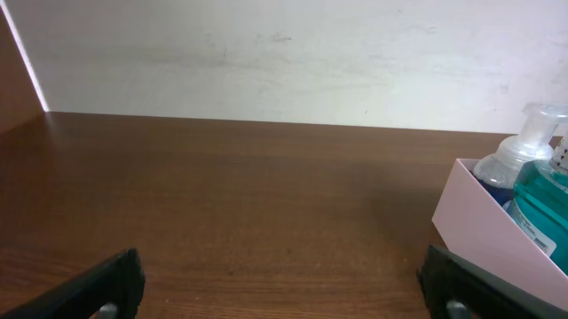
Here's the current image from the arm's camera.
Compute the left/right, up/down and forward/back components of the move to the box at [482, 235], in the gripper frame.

right: 18.8 cm, then down: 11.2 cm, then forward: 14.2 cm

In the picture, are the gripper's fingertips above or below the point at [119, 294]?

above

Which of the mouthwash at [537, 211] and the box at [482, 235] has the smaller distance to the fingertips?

the mouthwash

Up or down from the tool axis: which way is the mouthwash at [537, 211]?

down

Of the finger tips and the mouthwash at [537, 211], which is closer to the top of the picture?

the mouthwash at [537, 211]

